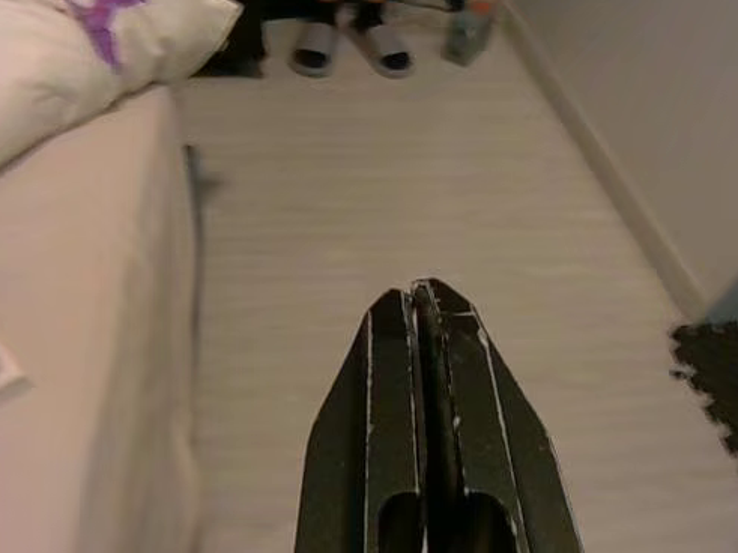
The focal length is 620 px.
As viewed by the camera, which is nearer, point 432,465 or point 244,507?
point 432,465

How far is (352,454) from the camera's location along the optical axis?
73mm

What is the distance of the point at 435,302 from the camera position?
0.095m

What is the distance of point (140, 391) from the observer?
1.890ft

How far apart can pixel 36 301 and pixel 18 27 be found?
1.103ft

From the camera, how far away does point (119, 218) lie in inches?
25.11

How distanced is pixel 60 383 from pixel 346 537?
501 millimetres

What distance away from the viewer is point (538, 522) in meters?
0.068

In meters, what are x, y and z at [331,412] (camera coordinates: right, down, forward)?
(-0.005, 0.017, 0.081)

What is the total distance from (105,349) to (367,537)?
0.526 m

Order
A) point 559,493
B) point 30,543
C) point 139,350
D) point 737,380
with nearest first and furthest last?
point 559,493, point 30,543, point 139,350, point 737,380

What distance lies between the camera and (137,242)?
2.089ft

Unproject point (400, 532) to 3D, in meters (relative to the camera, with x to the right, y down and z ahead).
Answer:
(0.003, 0.028, 0.070)

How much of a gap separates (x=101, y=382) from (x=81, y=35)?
1.422 feet

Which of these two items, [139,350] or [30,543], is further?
[139,350]

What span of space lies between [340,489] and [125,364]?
1.752ft

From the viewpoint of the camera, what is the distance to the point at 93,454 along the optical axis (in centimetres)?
47.9

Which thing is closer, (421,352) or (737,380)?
(421,352)

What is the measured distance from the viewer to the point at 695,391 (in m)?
1.022

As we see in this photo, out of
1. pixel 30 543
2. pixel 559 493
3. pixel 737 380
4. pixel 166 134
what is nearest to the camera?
pixel 559 493

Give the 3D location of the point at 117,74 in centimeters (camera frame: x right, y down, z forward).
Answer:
(-30.9, -24.9, 74.6)

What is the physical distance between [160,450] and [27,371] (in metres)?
0.165

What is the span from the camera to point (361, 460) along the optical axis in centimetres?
7.2
